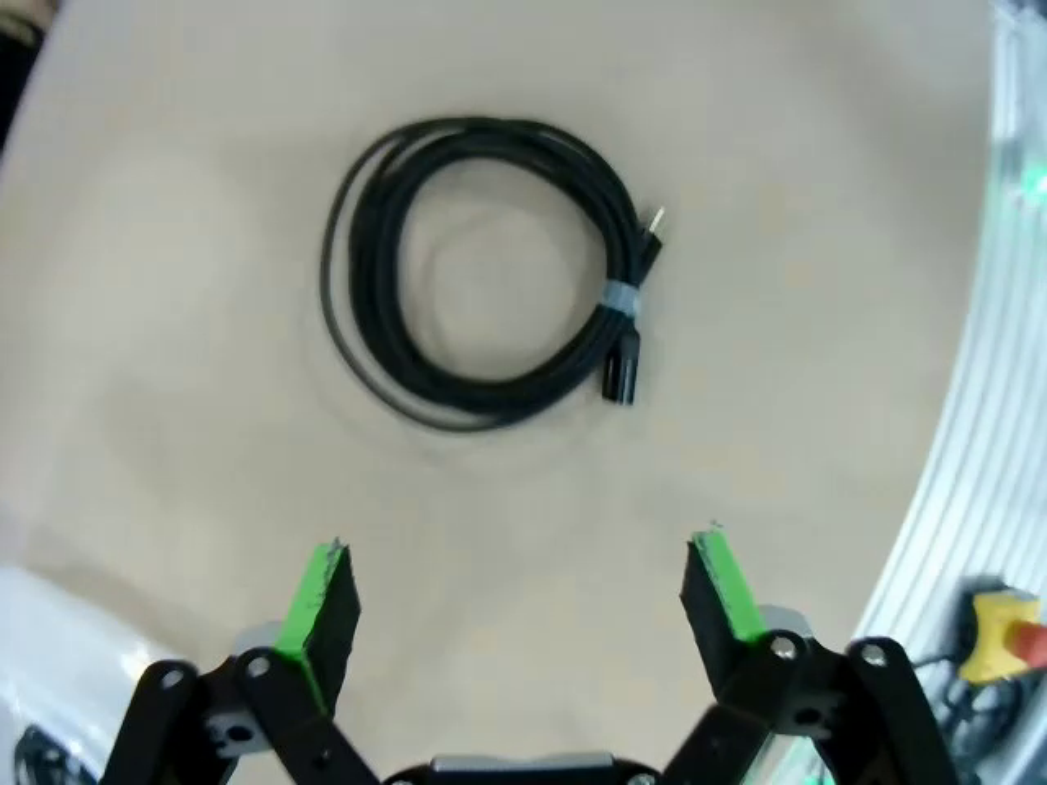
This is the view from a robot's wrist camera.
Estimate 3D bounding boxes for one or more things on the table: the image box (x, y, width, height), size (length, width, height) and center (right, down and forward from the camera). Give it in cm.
- coiled black cable: [321, 116, 340, 317], [14.8, 14.3, 2.2], [-1.9, -5.3, 25.6] cm

